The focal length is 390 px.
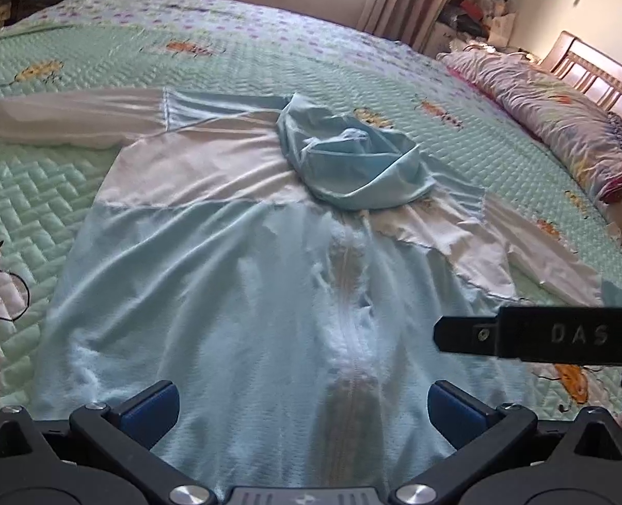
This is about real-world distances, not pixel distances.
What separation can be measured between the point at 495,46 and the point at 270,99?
7.157ft

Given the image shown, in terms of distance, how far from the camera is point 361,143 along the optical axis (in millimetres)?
494

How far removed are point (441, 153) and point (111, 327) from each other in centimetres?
57.8

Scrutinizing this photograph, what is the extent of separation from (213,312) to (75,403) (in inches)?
4.34

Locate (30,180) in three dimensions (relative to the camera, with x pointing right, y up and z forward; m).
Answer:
(-0.267, 0.077, 0.294)

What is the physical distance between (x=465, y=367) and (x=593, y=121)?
1127mm

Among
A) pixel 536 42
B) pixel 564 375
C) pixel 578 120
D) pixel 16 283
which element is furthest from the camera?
pixel 536 42

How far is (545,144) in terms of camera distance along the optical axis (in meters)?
1.078

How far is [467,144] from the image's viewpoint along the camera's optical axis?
0.733 meters

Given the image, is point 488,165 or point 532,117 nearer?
point 488,165

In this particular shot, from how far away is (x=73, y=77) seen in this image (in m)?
0.470

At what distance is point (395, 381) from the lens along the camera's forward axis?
253mm

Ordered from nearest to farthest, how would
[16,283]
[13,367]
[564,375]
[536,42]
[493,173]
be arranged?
[13,367], [16,283], [564,375], [493,173], [536,42]

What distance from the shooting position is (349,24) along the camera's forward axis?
2167 mm

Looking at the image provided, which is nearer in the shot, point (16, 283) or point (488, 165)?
point (16, 283)

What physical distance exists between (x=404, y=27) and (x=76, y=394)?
2606 mm

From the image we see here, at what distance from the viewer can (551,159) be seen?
0.989 metres

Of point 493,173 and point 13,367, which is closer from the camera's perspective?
point 13,367

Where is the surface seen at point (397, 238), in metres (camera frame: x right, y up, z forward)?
(0.086, 0.015, 0.378)

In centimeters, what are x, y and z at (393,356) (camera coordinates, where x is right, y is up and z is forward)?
(6.0, -7.4, 26.7)

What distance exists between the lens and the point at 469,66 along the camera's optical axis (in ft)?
4.742

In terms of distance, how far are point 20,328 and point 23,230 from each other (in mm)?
102

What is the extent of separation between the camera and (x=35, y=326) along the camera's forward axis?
0.199 meters
